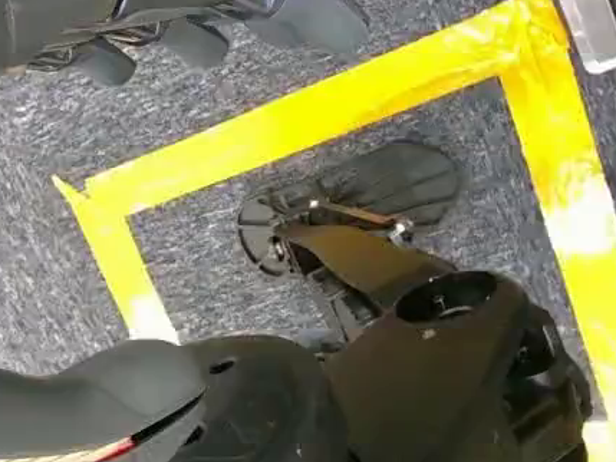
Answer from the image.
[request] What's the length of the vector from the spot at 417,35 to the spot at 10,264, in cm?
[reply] It comes to 57.0 cm.
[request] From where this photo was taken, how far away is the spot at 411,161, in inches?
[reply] Its depth is about 25.8 in.
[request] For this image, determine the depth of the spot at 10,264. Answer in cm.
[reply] 76.5 cm from the camera.
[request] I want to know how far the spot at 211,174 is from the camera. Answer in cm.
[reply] Maybe 69.4 cm.
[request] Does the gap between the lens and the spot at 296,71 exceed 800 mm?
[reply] No.
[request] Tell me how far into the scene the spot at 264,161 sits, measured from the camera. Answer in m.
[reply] It's about 0.683 m away.
